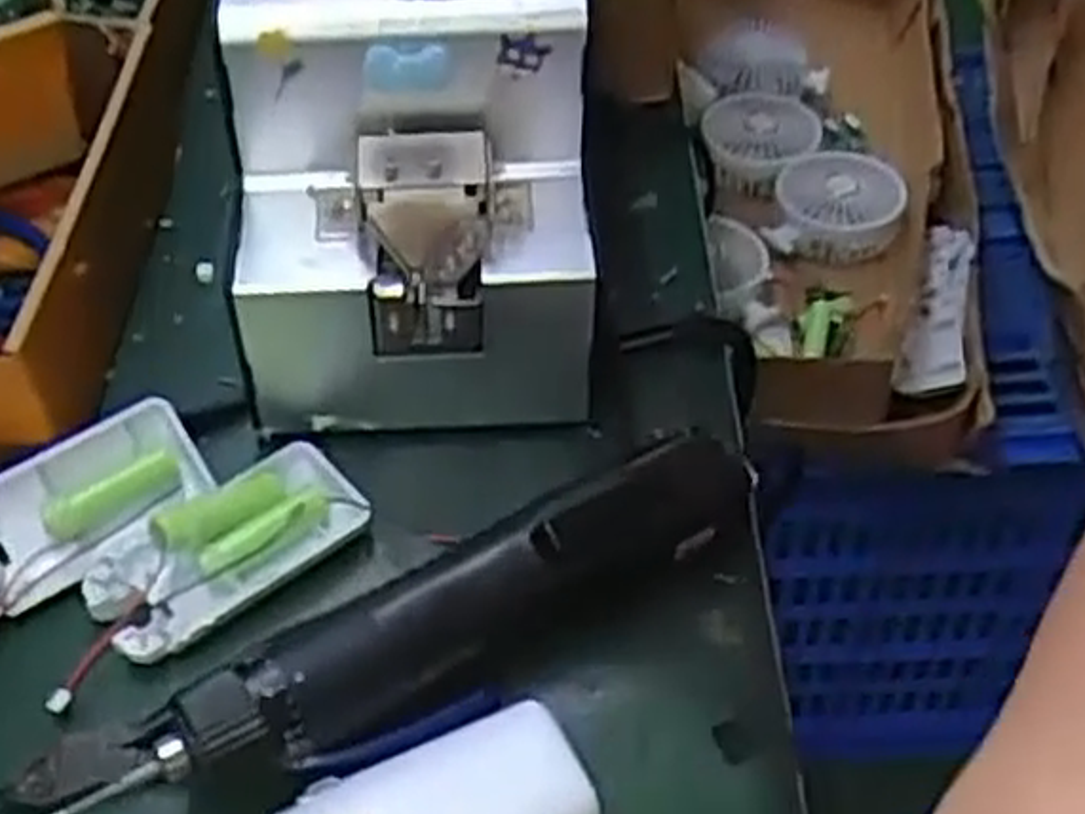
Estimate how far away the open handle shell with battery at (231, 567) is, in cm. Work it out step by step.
Endpoints: (45, 706), (365, 497)
Real size ≈ 12.6 cm
Size in pixels = √((365 − 45)² + (706 − 497)²) = 382 px
Focal length ≈ 1350 px
Distance = focal length × real size ÷ size in pixels = 1350 × 12.6 ÷ 382 = 44.5 cm
